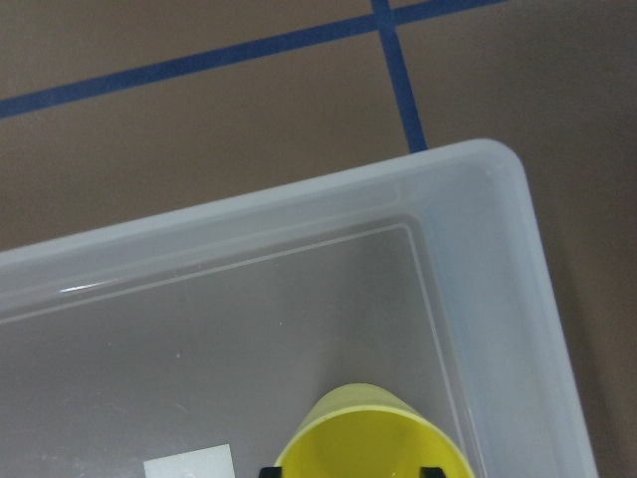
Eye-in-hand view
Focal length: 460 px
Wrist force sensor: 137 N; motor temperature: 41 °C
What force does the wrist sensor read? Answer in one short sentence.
The wrist force sensor reads 137 N.
How far does the camera sit from the point at column 590, row 146, in cm?
26.0
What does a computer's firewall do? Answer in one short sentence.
A firewall filters network traffic to block unwanted connections.
I'm trying to tell which is farther from the camera, the box near column 498, row 249 or the yellow cup near column 368, row 438.
yellow cup
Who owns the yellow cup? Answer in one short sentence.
I can't tell from the photo who owns the yellow cup.
Which is more close to camera, the point at column 44, row 15 or the point at column 517, row 306?
point at column 517, row 306
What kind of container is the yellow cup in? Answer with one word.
Bin
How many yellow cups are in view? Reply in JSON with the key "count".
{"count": 1}
depth from camera for the white label near column 190, row 463
Answer in cm.
24.0
